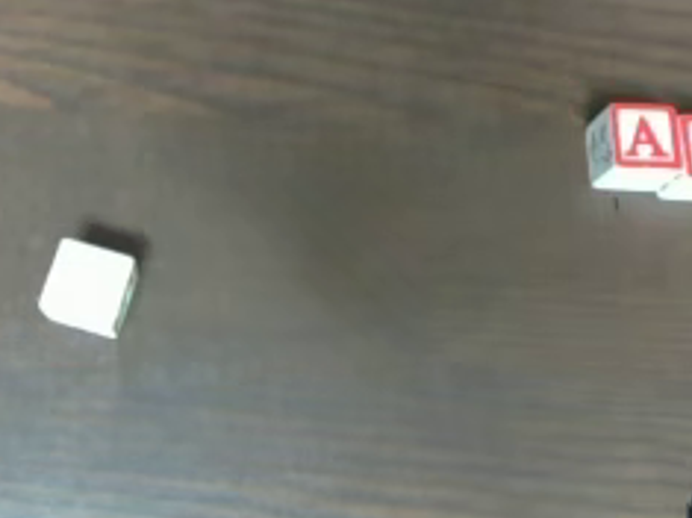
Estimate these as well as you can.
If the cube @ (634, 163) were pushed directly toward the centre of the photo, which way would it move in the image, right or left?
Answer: Left
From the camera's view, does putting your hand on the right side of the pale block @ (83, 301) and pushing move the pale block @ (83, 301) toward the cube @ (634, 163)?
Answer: No
